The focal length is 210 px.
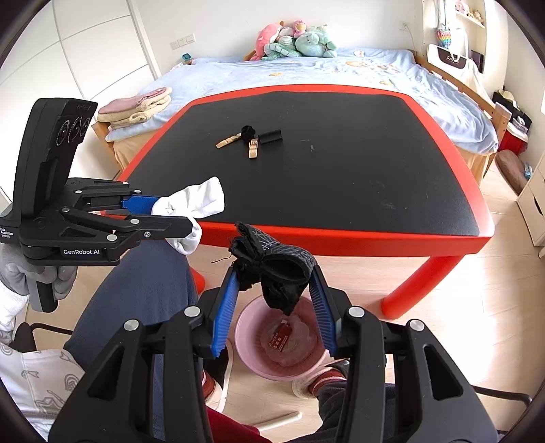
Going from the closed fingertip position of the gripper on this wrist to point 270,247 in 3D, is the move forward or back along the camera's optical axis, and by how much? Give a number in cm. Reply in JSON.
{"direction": "back", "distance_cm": 1.9}

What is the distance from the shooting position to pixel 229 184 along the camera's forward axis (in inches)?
11.70

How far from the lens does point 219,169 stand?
0.325m

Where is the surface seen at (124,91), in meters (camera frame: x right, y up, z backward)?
(-1.266, 1.107, -1.197)

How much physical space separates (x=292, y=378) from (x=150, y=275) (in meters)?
0.326

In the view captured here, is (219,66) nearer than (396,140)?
No

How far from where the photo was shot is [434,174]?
9.74 inches

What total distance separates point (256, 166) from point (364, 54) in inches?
59.21

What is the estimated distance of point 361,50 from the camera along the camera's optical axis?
1.054m

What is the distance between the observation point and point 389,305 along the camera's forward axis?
1.667ft

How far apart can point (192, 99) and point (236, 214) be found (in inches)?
33.74

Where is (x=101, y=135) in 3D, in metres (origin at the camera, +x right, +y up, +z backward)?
(-0.933, 0.468, -0.787)

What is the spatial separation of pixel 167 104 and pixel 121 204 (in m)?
0.937

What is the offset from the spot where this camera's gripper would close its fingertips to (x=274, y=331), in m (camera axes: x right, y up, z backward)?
(0.006, -0.288, -0.429)

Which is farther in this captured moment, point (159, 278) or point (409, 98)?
point (409, 98)

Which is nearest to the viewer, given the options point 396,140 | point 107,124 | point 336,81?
point 396,140

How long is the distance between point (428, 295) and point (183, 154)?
828 millimetres

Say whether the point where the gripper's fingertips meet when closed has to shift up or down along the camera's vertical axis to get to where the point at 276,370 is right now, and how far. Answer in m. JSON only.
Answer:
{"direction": "down", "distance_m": 0.324}

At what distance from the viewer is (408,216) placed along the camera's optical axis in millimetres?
216

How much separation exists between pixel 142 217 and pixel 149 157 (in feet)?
1.191

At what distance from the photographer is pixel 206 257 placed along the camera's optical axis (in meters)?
0.782

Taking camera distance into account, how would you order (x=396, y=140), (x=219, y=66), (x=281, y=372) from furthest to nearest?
(x=219, y=66), (x=281, y=372), (x=396, y=140)

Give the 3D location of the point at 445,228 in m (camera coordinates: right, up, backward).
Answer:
(0.215, -0.009, -0.194)

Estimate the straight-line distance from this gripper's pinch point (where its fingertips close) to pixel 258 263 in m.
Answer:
0.028

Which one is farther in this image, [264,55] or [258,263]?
[264,55]

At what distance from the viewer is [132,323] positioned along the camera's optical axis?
62 mm

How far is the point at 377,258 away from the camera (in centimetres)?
66.6
